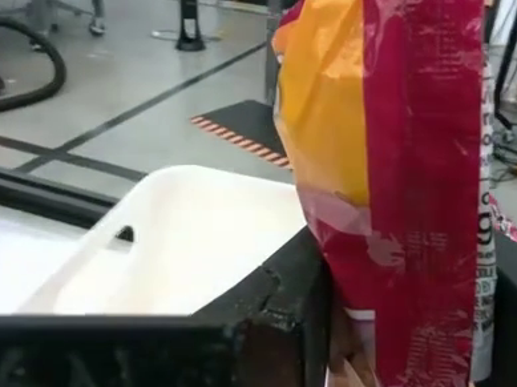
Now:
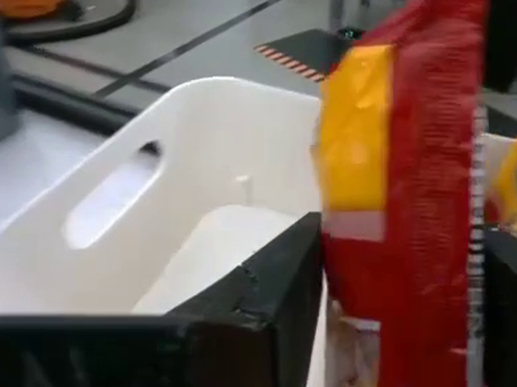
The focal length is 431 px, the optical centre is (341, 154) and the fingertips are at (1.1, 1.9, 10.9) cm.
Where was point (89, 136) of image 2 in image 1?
[46, 221]
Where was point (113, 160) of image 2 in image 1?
[96, 245]
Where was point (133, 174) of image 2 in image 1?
[111, 258]
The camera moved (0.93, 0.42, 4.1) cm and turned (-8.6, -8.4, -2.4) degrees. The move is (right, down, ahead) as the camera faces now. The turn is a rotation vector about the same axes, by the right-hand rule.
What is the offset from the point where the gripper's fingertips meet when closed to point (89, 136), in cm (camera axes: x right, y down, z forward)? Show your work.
Same point in image 1: (46, 221)
Lens distortion: small
With the camera's turn undone = (46, 221) rotated by (8.6, 8.4, 2.4) degrees = (132, 143)
Parallax in x = 132 - 89 = 43 px
Pixels from centre = 132 - 341 = -209 px
Depth = (focal length × move right - pixels from centre × move ahead) / parallax = (431 × 0.93 - (-209) × 4.1) / 43 = (400.83 - (-856.9)) / 43 = 1257.73 / 43 = 29.2 cm
Right of the camera ≈ -17.2 cm
Down from the camera ≈ -1.2 cm
From the fingertips = (right, down, depth) - fingertips = (-17.2, -1.2, 29.2) - (1.1, 1.9, 10.9) = (-18.3, -3.1, 18.3) cm
Between the fingers? no
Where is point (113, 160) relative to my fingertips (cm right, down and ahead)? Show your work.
Same point in image 1: (96, 245)
Lens distortion: small
With the camera's turn undone = (96, 245) rotated by (8.6, 8.4, 2.4) degrees = (175, 167)
Parallax in x = 175 - 113 = 62 px
Pixels from centre = 175 - 341 = -166 px
Depth = (focal length × move right - pixels from centre × move ahead) / parallax = (431 × 0.93 - (-166) × 4.1) / 62 = (400.83 - (-680.6)) / 62 = 1081.43 / 62 = 17.4 cm
Right of the camera = (x - centre x) × depth / focal length = (113 - 341) × 17.4 / 431 = -9.2 cm
Down from the camera = (y - centre y) × depth / focal length = (160 - 154) × 17.4 / 431 = 0.2 cm
From the fingertips = (right, down, depth) - fingertips = (-9.2, 0.2, 17.4) - (1.1, 1.9, 10.9) = (-10.3, -1.7, 6.5) cm
Between the fingers? no
